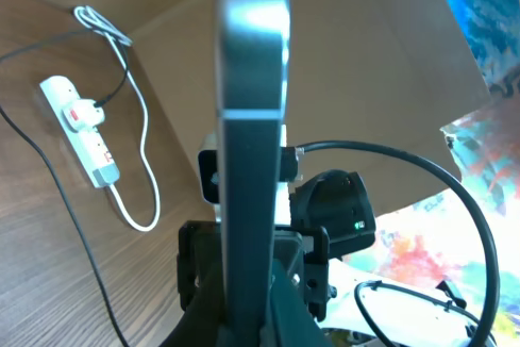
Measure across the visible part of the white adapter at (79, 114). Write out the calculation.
Actual span ≈ 20.3 cm
Edges: (59, 76), (115, 181)
Apparent span = sqrt((115 - 59)^2 + (181 - 76)^2) = 119 px
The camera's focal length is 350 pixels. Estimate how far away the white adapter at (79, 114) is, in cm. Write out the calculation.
Depth = focal length * actual span / apparent span = 350 * 20.3 / 119 = 59.7 cm
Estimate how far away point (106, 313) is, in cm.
49.4
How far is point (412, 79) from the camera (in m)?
0.84
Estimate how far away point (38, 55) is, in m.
0.60
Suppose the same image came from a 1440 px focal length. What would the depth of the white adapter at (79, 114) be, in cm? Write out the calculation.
Depth = focal length * actual span / apparent span = 1440 * 20.3 / 119 = 245.6 cm
